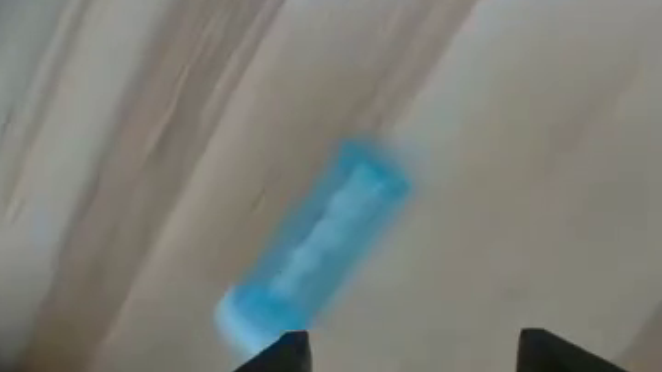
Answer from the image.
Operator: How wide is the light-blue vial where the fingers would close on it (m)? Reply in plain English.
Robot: The true width of the light-blue vial is 0.025 m.
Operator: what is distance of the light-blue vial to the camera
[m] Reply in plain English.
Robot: From where the picture was taken, the light-blue vial is about 0.179 m away.
